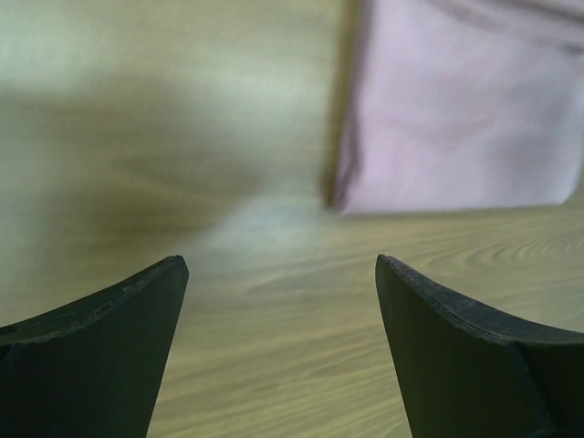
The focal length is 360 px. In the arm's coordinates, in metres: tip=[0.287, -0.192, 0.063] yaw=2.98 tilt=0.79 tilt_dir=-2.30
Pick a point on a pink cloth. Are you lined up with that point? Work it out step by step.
Pink cloth: at (465, 114)
Going straight down, the gripper lands at: (240, 235)
Error right in the image ≈ 0.163 m
Error up in the image ≈ 0.065 m
Image right, in the arm's axes = (cos(yaw), sin(yaw)) = (cos(2.98), sin(2.98)) = (-0.987, 0.161)
Image up, in the arm's axes = (-sin(yaw), cos(yaw)) = (-0.161, -0.987)
Move = error right × image right + error up × image up = 0.163 × (-0.987, 0.161) + 0.065 × (-0.161, -0.987) = (-0.171, -0.038) m
New position = tip + move = (0.287, -0.192) + (-0.171, -0.038) = (0.116, -0.230) m
Distance to move = √((-0.171)² + (-0.038)²) = 0.175 m
Lined up (within 0.02 m)? 0.175 ≥ 0.02, so no
